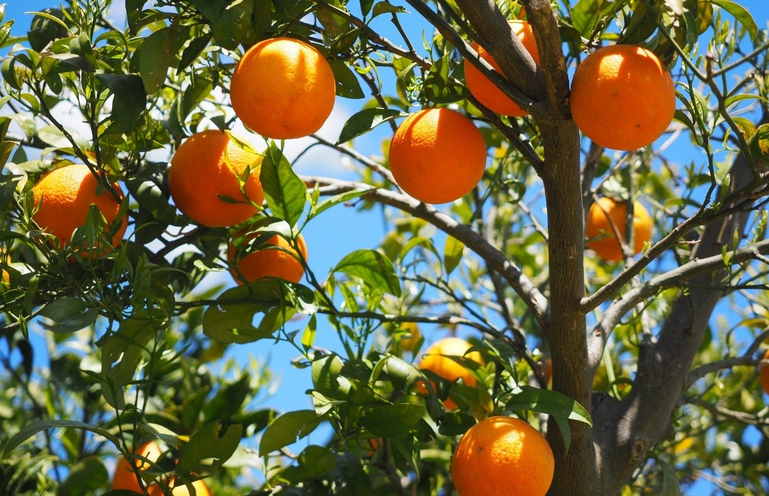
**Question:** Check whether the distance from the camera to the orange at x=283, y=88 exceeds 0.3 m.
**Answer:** yes

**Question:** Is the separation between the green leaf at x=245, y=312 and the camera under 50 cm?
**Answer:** no

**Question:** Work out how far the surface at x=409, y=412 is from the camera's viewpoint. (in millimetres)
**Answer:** ~816 mm

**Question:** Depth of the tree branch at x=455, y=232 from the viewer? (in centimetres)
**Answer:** ~96.1 cm

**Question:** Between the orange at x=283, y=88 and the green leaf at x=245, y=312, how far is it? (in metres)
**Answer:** ~0.227 m

